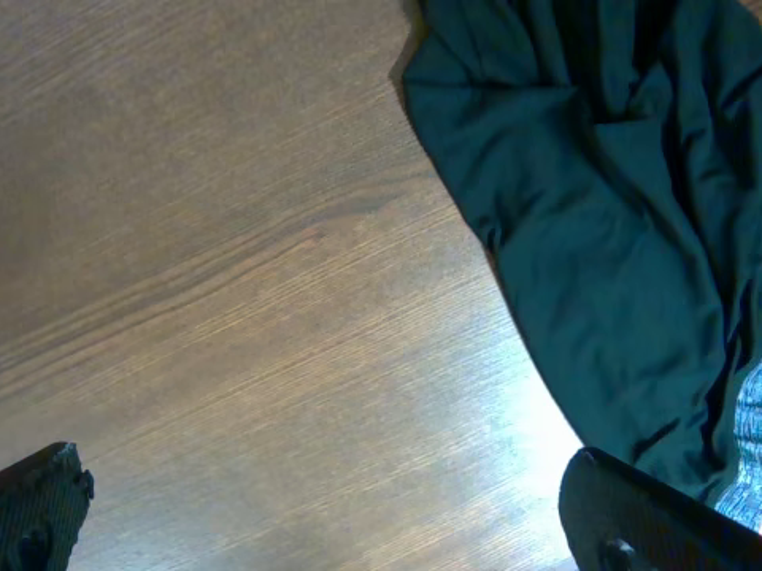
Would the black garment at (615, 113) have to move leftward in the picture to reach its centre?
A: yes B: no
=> A
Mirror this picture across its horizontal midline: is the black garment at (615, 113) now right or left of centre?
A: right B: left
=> A
